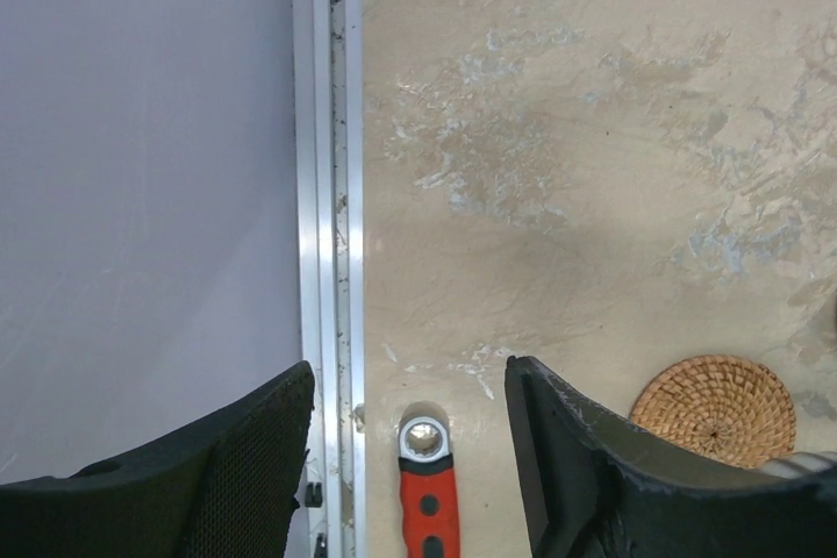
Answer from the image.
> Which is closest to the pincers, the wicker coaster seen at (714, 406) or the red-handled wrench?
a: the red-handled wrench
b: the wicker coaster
a
